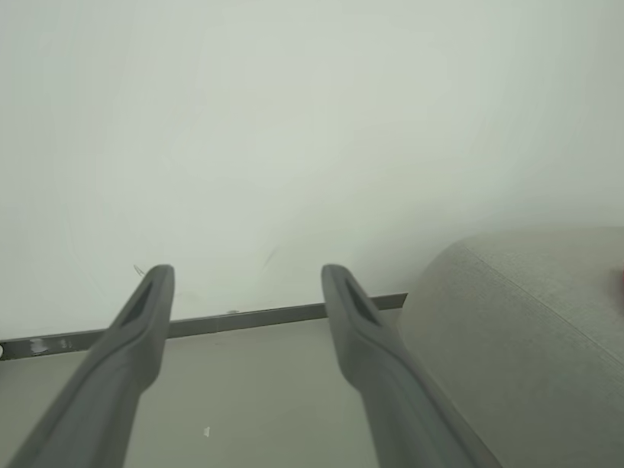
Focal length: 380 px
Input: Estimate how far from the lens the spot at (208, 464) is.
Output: 55.0 centimetres
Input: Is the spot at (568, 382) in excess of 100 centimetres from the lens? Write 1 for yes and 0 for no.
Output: 0
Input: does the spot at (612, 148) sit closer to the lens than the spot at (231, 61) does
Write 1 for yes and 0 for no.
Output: 0
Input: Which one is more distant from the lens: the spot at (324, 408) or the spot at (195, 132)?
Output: the spot at (324, 408)
